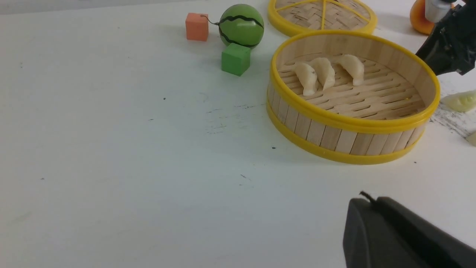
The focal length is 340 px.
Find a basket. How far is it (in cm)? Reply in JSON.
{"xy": [356, 125], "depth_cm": 37.1}
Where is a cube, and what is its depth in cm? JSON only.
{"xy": [237, 53], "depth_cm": 52.2}
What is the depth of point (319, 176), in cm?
39.5
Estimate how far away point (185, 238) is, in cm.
33.0
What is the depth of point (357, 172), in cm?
40.4
